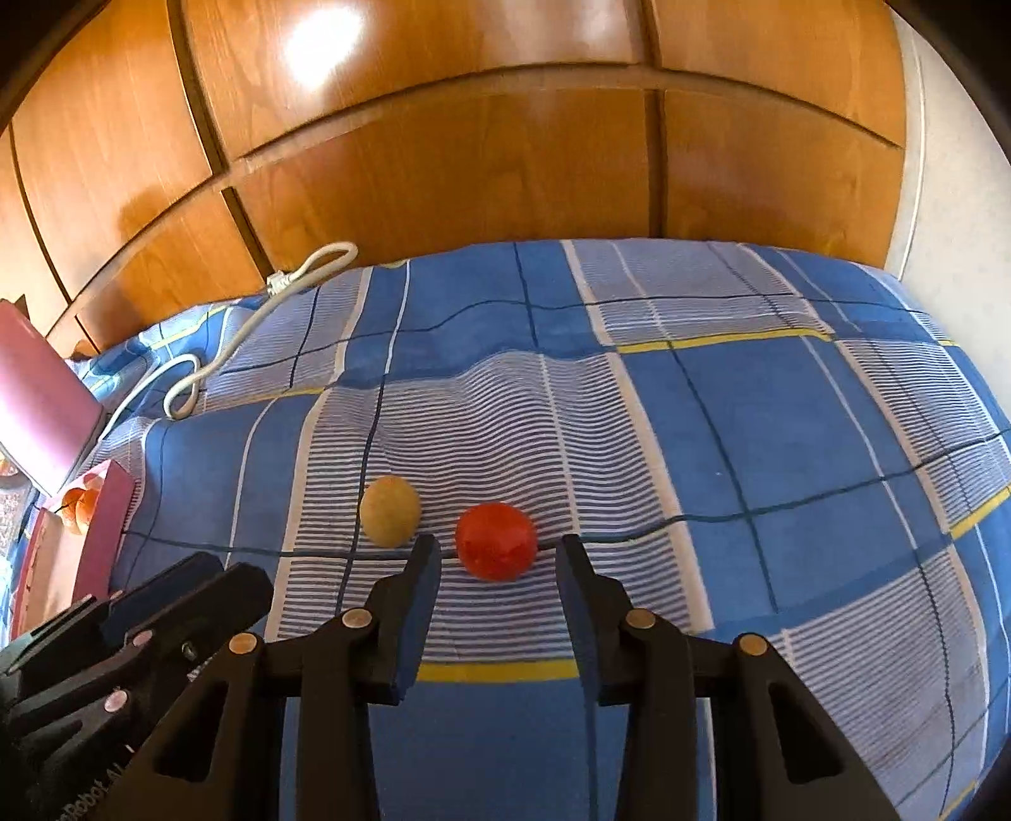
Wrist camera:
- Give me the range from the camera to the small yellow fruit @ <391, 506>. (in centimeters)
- Maybe 14.7 centimeters.
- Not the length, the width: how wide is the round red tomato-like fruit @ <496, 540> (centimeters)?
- Maybe 2.8 centimeters.
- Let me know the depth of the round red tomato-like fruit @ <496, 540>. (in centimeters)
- Roughly 12.8 centimeters.
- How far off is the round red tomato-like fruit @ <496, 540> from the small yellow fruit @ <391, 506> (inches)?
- ~1.8 inches
